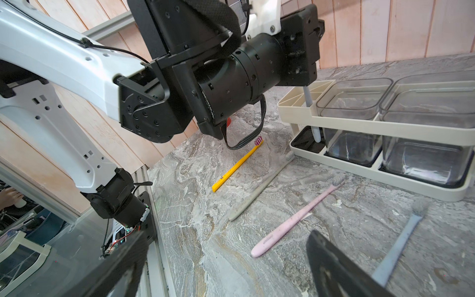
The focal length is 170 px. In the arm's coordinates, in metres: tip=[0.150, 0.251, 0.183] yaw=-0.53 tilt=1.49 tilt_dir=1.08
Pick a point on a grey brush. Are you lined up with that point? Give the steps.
Grey brush: pixel (381, 274)
Where the gripper would land if lowered vertically: below the image
Offset right in the image: about 0.097 m
Offset up in the image: about 0.030 m
Image right, in the arm's axes = (cos(yaw), sin(yaw)) = (cos(-0.53), sin(-0.53)) = (0.863, -0.506)
Image up, in the arm's axes = (-sin(yaw), cos(yaw)) = (0.506, 0.863)
Move = offset right * image right + offset up * image up = 0.097 * (0.863, -0.506) + 0.030 * (0.506, 0.863) = (0.099, -0.023) m
Goal = tip + move = (0.150, 0.251) + (0.099, -0.023) = (0.249, 0.228) m
Distance to move = sqrt(0.099^2 + (-0.023)^2) = 0.102 m
Lined up (within 0.02 m)? 0.102 >= 0.02, so no
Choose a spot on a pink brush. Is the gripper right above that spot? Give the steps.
Pink brush: pixel (269, 240)
Where the gripper would land if lowered vertically: below the image
Offset right in the image: about -0.013 m
Offset up in the image: about 0.089 m
Image right, in the arm's axes = (cos(yaw), sin(yaw)) = (cos(-0.53), sin(-0.53)) = (0.863, -0.506)
Image up, in the arm's axes = (-sin(yaw), cos(yaw)) = (0.506, 0.863)
Move = offset right * image right + offset up * image up = -0.013 * (0.863, -0.506) + 0.089 * (0.506, 0.863) = (0.034, 0.083) m
Goal = tip + move = (0.150, 0.251) + (0.034, 0.083) = (0.184, 0.334) m
Distance to move = sqrt(0.034^2 + 0.083^2) = 0.090 m
Lined up (within 0.02 m)? 0.090 >= 0.02, so no
